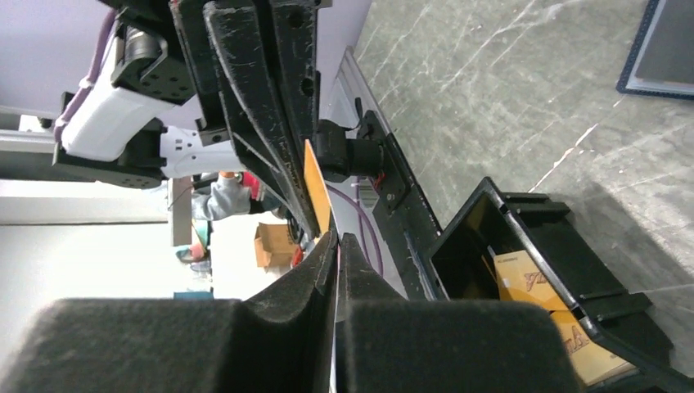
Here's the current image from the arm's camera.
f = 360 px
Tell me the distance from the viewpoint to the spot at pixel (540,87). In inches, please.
Seen from the camera, the spot at pixel (540,87) lies at a depth of 13.5 in.
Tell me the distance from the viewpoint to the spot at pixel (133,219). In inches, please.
Seen from the camera, the spot at pixel (133,219) lies at a depth of 127.1 in.
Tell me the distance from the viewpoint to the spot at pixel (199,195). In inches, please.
Seen from the camera, the spot at pixel (199,195) lies at a depth of 58.8 in.
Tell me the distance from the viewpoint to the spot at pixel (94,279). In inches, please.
Seen from the camera, the spot at pixel (94,279) lies at a depth of 112.3 in.
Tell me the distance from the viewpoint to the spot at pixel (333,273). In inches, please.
Seen from the camera, the spot at pixel (333,273) lies at a depth of 4.1 in.
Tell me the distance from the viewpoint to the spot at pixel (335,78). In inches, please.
Seen from the camera, the spot at pixel (335,78) lies at a depth of 32.2 in.
